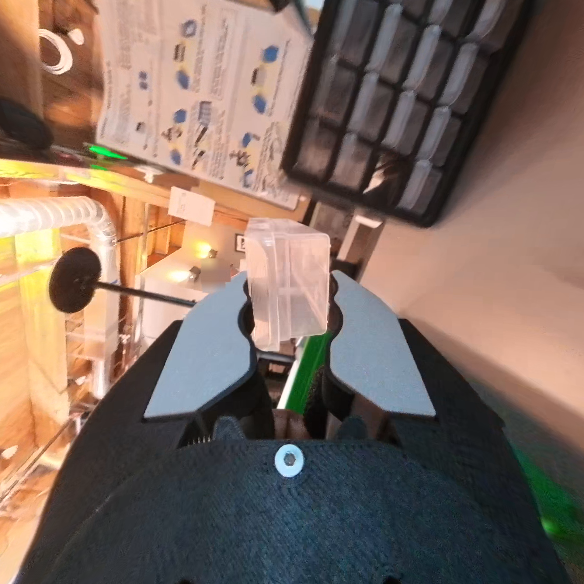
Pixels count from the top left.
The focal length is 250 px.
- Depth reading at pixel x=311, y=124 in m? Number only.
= 0.273
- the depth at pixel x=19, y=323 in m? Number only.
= 2.955
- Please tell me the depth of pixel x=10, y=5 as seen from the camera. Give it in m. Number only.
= 1.961
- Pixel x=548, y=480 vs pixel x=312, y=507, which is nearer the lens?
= pixel x=312, y=507
